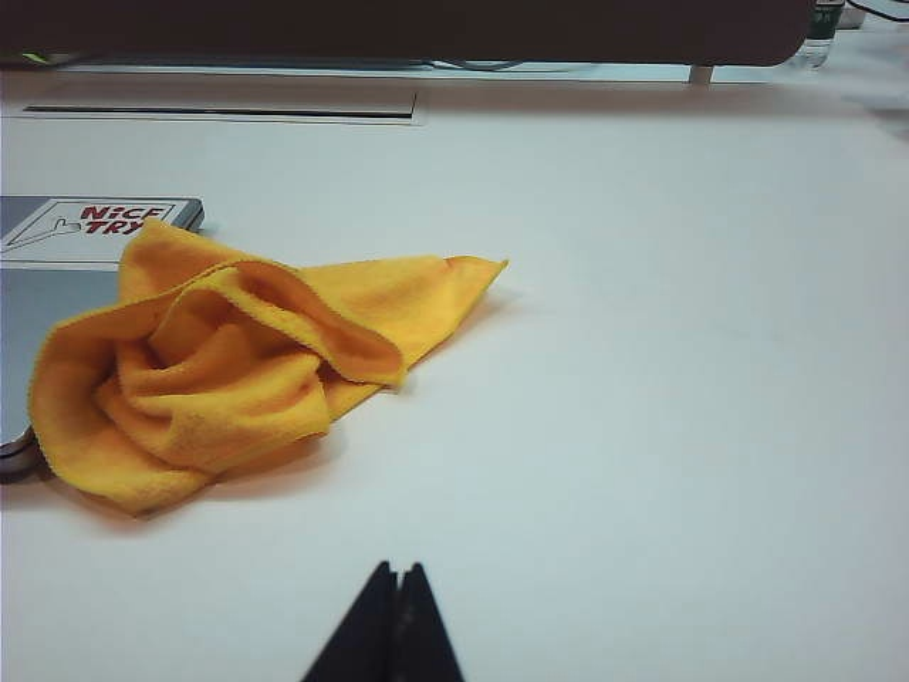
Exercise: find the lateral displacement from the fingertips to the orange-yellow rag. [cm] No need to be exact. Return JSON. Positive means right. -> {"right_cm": -10}
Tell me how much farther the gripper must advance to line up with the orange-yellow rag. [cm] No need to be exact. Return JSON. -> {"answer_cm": 17}
